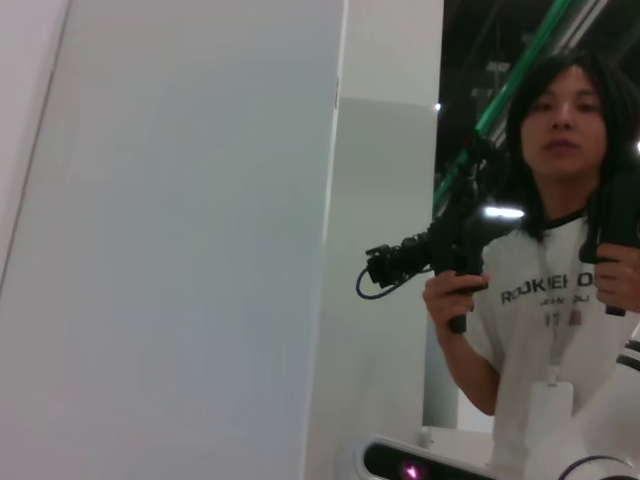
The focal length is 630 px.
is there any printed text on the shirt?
yes, there's dark lettering across the front of the shirt.

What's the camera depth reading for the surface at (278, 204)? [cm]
83.8 centimeters.

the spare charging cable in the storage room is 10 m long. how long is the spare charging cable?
the spare charging cable is 10 m long.

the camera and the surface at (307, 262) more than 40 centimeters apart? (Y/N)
Y.

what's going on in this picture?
a person with long dark hair and a white t-shirt is holding black handheld devices next to large pale panels.

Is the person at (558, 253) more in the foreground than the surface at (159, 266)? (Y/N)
N.

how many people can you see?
just one

